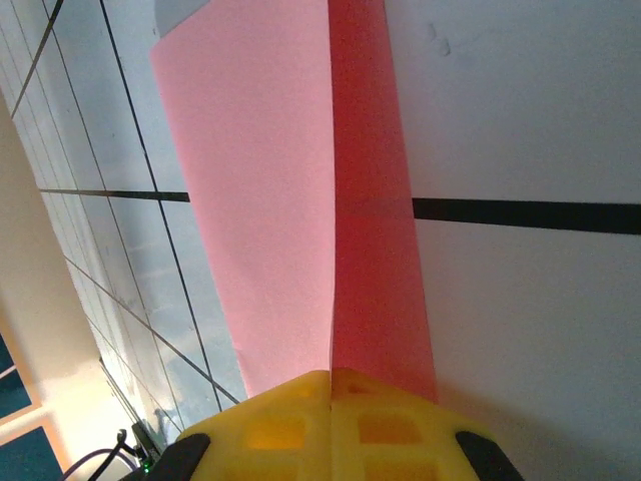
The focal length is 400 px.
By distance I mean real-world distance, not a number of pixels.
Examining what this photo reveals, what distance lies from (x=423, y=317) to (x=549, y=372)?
24 mm

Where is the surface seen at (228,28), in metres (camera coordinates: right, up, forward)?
(-0.023, 0.053, 0.097)

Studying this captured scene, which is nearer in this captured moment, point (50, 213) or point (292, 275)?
point (292, 275)

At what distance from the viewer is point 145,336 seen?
30.7 cm

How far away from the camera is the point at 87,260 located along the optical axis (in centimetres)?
41.6

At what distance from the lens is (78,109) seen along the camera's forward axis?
243 millimetres

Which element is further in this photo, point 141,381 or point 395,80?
point 141,381

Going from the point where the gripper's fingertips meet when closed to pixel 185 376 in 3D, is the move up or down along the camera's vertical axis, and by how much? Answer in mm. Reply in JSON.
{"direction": "down", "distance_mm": 49}

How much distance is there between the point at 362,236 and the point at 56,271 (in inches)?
27.28

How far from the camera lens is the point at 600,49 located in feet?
0.150

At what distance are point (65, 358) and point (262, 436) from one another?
2.405 ft

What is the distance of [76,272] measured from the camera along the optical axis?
53.4 centimetres

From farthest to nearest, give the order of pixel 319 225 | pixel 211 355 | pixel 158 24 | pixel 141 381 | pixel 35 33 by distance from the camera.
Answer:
pixel 141 381
pixel 35 33
pixel 211 355
pixel 158 24
pixel 319 225

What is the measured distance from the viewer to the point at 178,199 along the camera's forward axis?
0.162 metres

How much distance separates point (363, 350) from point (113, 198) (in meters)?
0.213

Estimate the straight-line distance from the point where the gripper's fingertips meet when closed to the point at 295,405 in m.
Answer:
0.022

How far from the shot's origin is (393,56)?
0.066 metres

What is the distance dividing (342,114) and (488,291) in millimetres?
42

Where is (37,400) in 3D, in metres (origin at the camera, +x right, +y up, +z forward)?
(-0.463, -0.255, 0.641)

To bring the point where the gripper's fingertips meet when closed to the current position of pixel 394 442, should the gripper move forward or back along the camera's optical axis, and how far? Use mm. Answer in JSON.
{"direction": "back", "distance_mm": 21}

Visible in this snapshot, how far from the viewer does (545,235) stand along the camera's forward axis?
0.057m

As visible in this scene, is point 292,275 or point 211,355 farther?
point 211,355

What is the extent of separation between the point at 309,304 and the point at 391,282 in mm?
34

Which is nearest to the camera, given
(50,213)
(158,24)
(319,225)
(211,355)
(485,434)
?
(485,434)

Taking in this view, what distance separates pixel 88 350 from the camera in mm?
675

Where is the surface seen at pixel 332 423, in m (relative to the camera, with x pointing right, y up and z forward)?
(0.002, -0.030, 0.066)

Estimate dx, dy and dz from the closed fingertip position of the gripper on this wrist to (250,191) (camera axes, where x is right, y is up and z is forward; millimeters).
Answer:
(-22, 50, 21)
